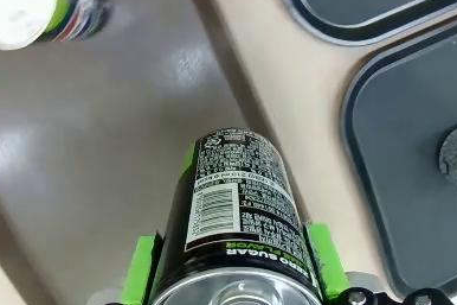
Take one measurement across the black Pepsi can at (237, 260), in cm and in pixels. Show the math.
Actual span ≈ 4.5 cm
Opposite edges: (159, 260), (311, 260)
Apparent span = 311 - 159 = 152 px
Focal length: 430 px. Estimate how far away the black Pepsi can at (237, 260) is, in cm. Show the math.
Distance = focal length × actual span / apparent span = 430 × 4.5 / 152 = 12.7 cm
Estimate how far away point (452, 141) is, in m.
0.321
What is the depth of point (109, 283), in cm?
39.2
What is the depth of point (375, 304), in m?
0.097
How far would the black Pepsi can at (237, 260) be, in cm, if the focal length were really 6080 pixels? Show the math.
Distance = focal length × actual span / apparent span = 6080 × 4.5 / 152 = 180.0 cm
